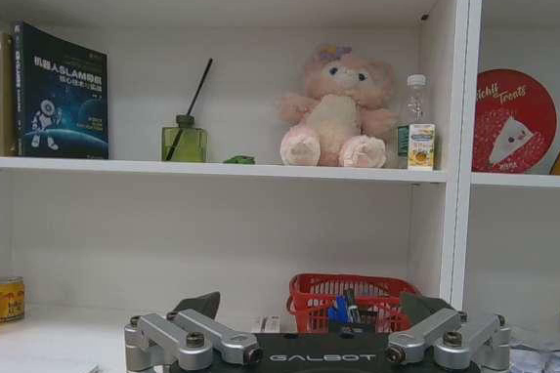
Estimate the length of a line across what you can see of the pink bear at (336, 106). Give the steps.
True size ≈ 21.9 cm
Edge pixels: (281, 104), (384, 108)
Size in the image = √((384 - 281)² + (108 - 104)²) = 103 px
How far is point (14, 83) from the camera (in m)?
0.72
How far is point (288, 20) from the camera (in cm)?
82.4
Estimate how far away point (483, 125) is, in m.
0.77
